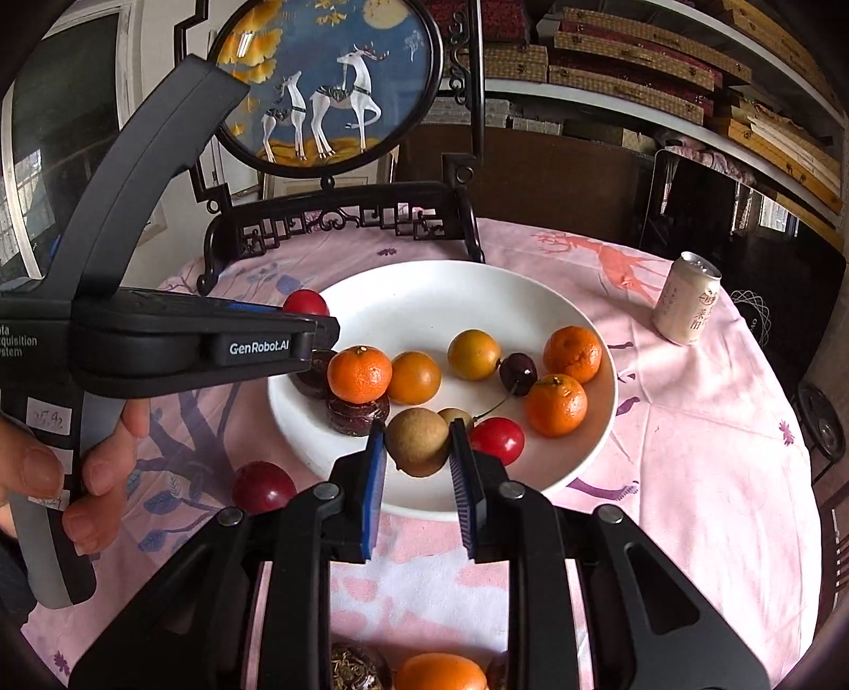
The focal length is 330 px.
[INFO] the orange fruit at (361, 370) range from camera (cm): 18.5
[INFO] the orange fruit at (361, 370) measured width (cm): 3.9
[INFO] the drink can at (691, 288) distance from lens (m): 0.240
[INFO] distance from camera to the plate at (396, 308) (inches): 12.2
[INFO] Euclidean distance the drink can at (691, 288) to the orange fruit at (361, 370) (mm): 318
